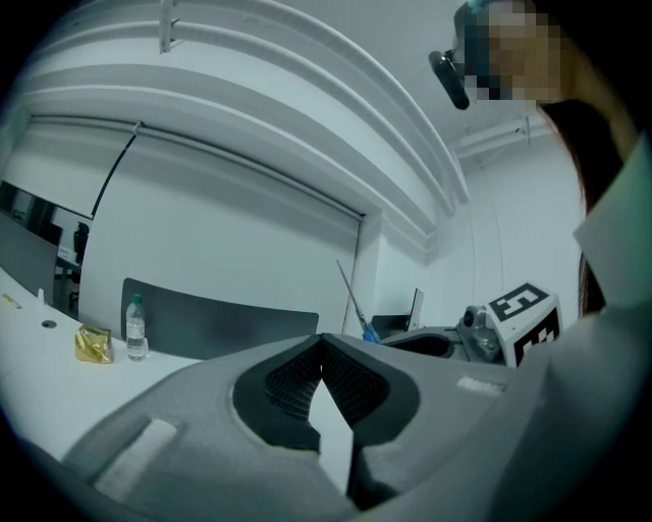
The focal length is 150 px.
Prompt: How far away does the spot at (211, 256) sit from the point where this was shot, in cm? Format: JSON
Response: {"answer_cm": 70.3}

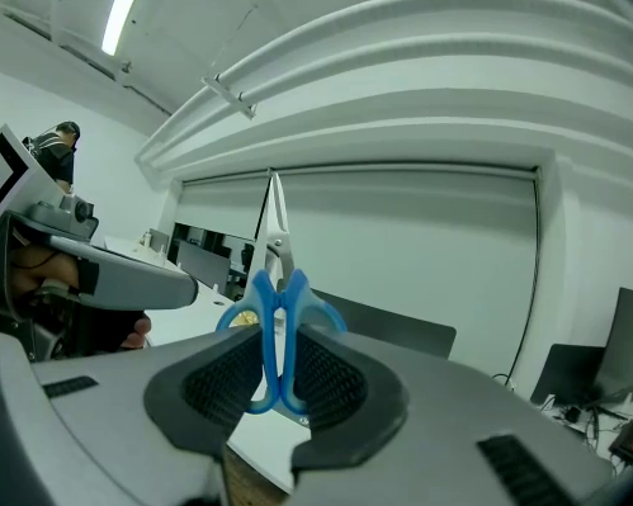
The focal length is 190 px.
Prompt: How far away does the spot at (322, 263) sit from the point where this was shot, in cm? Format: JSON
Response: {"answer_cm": 120.7}

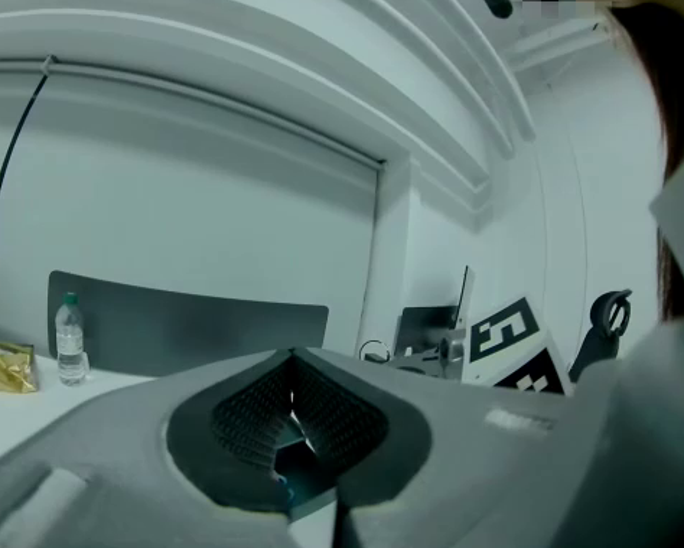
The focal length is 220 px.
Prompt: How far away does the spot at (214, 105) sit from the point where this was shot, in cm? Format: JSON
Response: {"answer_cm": 64.0}

